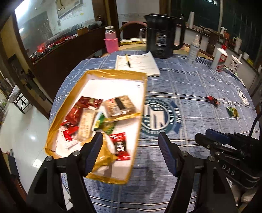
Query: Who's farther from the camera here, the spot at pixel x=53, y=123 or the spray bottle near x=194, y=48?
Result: The spray bottle near x=194, y=48
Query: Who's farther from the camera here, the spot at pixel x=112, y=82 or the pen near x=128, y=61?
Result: The pen near x=128, y=61
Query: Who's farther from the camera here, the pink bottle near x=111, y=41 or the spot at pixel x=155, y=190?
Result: The pink bottle near x=111, y=41
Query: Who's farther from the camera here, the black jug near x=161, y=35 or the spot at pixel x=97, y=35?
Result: The spot at pixel x=97, y=35
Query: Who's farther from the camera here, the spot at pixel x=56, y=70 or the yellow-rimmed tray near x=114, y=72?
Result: The spot at pixel x=56, y=70
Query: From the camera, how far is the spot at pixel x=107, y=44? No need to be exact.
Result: Around 53 cm
